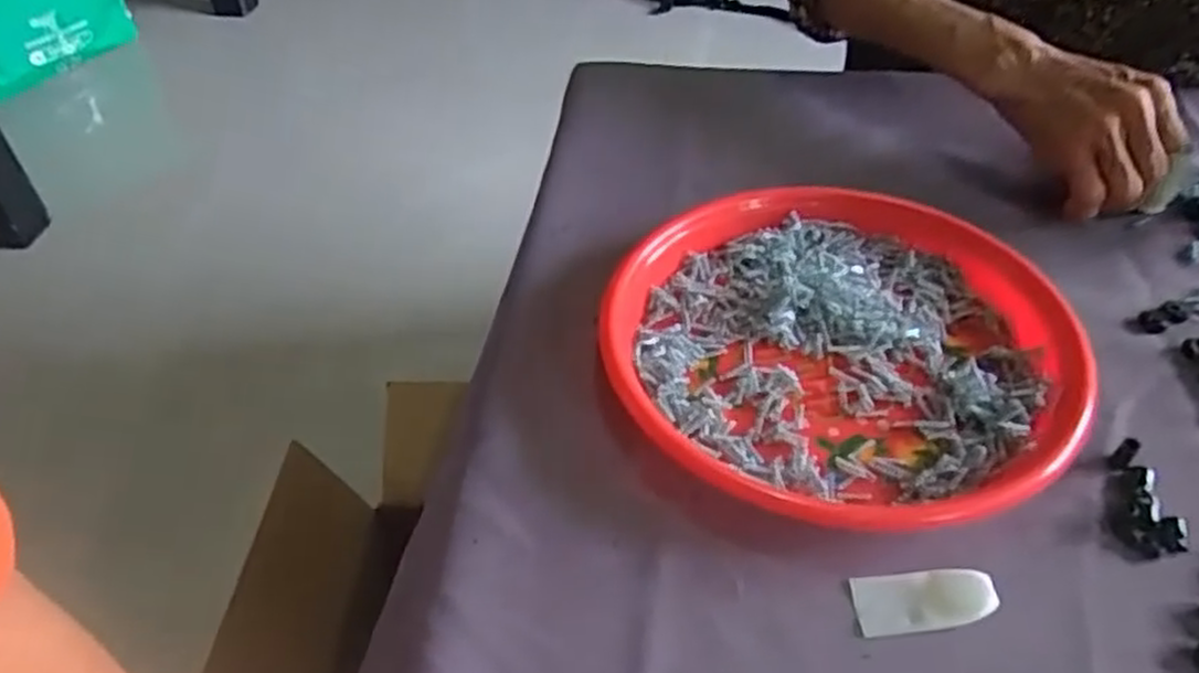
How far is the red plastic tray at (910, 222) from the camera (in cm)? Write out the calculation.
Endpoints: (602, 297), (1092, 419)
Actual size ≈ 26.7 cm
Size in pixels = √((1092 - 602)² + (419 - 297)²) = 505 px
Focal length ≈ 850 px
Depth = focal length × actual size / size in pixels = 850 × 26.7 / 505 = 44.9 cm
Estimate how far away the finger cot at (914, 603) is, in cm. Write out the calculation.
Endpoints: (853, 609), (997, 594)
Actual size ≈ 5.9 cm
Size in pixels = √((997 - 853)² + (609 - 594)²) = 145 px
Depth = focal length × actual size / size in pixels = 850 × 5.9 / 145 = 34.6 cm
